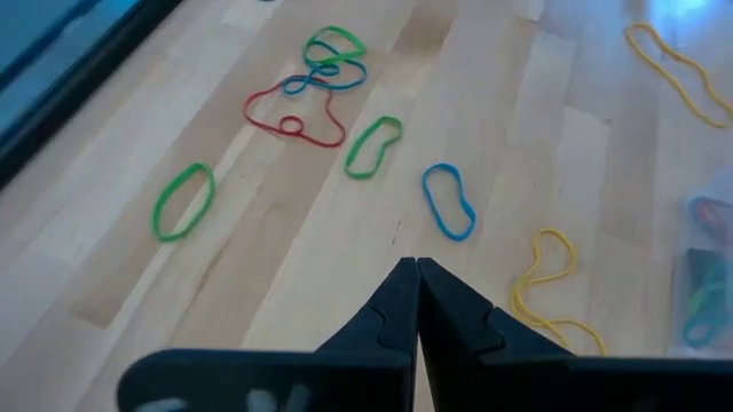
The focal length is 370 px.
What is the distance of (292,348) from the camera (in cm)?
26.3

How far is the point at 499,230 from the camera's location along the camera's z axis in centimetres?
31.2

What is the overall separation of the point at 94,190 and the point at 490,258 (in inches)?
13.08

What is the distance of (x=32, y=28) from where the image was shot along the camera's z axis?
0.37m

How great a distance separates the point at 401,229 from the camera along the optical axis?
0.31 m

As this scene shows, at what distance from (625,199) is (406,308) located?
0.34 meters

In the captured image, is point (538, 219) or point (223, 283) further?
point (538, 219)

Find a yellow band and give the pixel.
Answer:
[526,279]

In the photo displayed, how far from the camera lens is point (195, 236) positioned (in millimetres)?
294

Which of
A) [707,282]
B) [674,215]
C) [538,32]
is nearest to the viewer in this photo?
[707,282]

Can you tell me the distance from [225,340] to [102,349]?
0.08 metres

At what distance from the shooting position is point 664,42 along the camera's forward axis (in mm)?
427

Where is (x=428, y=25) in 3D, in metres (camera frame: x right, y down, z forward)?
(0.066, -0.208, 0.414)

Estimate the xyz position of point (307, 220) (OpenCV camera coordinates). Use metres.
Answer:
(-0.051, 0.008, 0.306)

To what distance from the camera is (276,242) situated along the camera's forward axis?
296 mm

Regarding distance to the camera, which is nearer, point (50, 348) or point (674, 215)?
point (50, 348)

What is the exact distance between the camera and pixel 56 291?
270 mm

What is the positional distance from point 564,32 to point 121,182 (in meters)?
0.48
